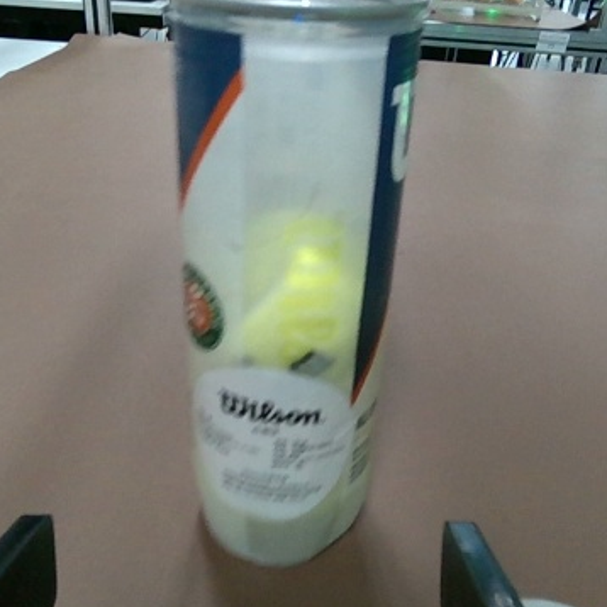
- measured depth of the tennis ball can seen at [294, 65]: 6in
- the tennis ball can seen at [294, 65] vertical offset from gripper line, gripper frame: 5in up
- the tennis ball can seen at [294, 65] horizontal side vs hand: right
